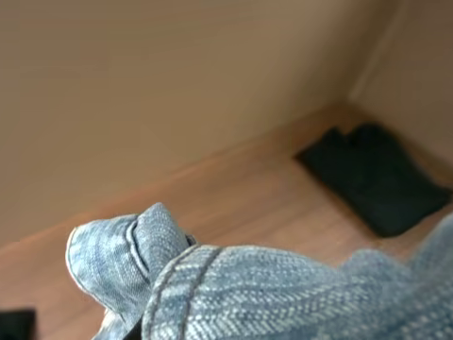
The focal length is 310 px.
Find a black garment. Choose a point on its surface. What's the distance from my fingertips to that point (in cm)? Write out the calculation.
Where the fingertips would meet: at (198, 279), depth ≈ 9.5 cm
Black garment: at (361, 163), depth ≈ 76.3 cm
Ahead = object depth - fingertip depth = 76.3 - 9.5 = 66.8 cm
Right of the fingertips ≈ 40.2 cm
Down from the fingertips ≈ -5.1 cm
Straight-line distance = √(ahead² + right² + down²) = √(66.8² + 40.2² + (-5.1)²) = 78.1 cm
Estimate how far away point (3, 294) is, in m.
0.623
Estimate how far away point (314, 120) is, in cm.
97.8
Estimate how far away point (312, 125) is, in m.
0.960
